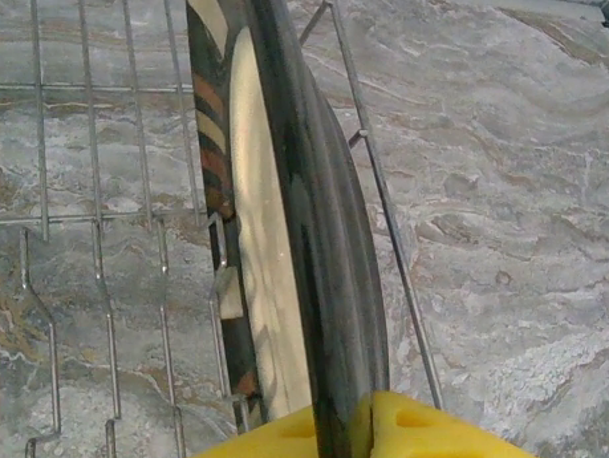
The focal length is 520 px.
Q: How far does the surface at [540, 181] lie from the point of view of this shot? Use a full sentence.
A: The distance from the camera to the surface at [540, 181] is 0.425 m.
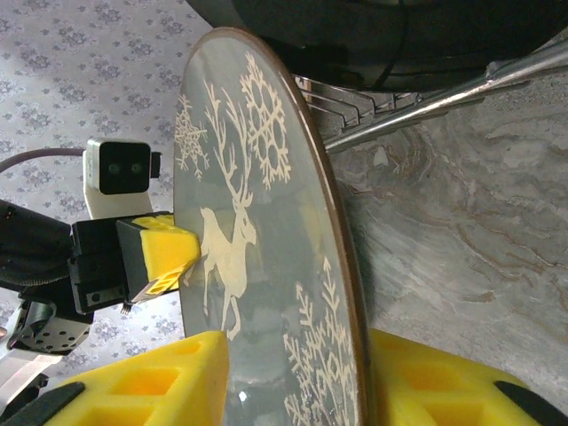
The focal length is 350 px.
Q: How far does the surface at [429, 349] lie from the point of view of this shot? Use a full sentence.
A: The distance from the camera to the surface at [429, 349] is 0.076 m.
